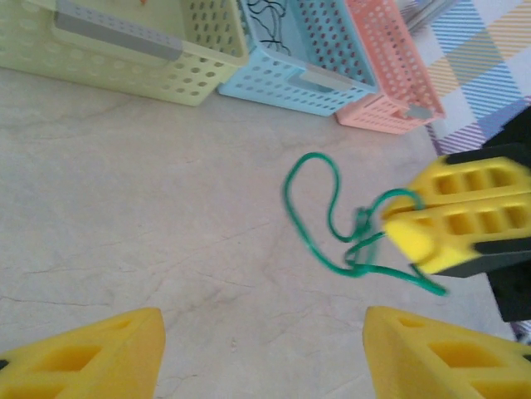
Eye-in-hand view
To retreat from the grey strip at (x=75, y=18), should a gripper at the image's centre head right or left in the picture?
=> right
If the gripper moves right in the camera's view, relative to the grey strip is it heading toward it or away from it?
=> away from it
